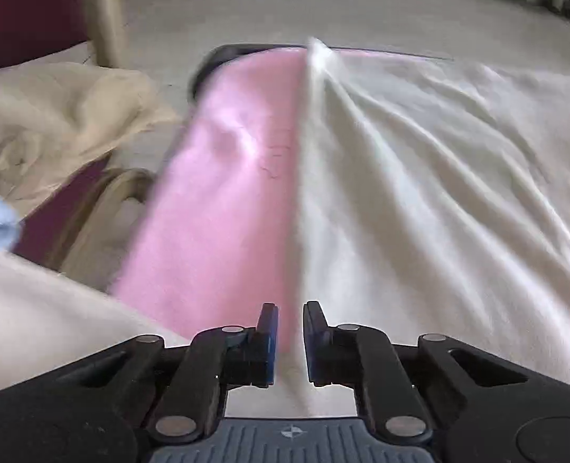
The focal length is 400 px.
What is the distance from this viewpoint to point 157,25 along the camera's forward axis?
1530mm

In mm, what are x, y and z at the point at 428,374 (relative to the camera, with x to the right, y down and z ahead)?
(33, 33, 83)

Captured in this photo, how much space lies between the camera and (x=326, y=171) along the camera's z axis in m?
0.306

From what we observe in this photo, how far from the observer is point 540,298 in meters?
0.220

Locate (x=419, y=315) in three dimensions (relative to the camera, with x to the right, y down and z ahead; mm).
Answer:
(80, 51, 223)

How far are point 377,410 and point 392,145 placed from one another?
0.933ft

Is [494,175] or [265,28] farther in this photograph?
[265,28]

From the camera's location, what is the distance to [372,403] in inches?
2.66

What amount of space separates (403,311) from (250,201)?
0.137 metres

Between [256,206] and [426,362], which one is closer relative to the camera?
[426,362]

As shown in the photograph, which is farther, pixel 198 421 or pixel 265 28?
pixel 265 28

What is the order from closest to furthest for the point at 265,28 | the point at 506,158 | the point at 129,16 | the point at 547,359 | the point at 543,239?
the point at 547,359 → the point at 543,239 → the point at 506,158 → the point at 265,28 → the point at 129,16

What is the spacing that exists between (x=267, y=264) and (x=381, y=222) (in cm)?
8.5

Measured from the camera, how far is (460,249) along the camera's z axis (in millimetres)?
250

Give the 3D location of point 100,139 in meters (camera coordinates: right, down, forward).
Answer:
(-0.133, -0.065, 0.256)

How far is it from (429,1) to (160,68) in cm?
129.9

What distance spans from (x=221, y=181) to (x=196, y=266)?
81 millimetres

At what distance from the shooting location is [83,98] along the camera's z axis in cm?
27.6

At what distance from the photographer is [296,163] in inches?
12.38

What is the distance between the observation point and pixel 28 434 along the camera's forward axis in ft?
0.168

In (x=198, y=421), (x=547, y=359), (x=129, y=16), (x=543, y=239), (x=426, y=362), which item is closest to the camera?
(x=198, y=421)

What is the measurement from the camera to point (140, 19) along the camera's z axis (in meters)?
1.617

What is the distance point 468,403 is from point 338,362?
0.043 m
